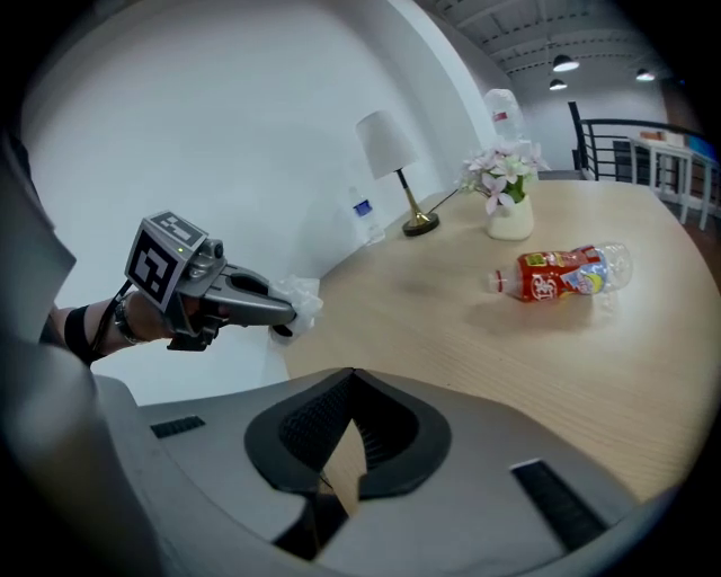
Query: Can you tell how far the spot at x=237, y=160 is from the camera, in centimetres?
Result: 41.6 centimetres.
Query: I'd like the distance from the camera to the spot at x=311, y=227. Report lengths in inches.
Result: 23.3 inches.
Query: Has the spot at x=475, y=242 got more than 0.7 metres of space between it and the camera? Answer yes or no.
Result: No.
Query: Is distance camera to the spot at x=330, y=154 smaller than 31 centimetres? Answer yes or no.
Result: No.
